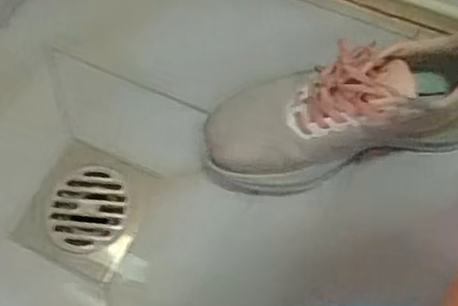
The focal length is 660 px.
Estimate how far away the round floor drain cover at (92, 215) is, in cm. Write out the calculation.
Opposite edges: (87, 166), (87, 254)
Real size ≈ 7.7 cm
Apparent size = 254 - 166 = 88 px
Distance = focal length · real size / apparent size = 660 · 7.7 / 88 = 57.8 cm
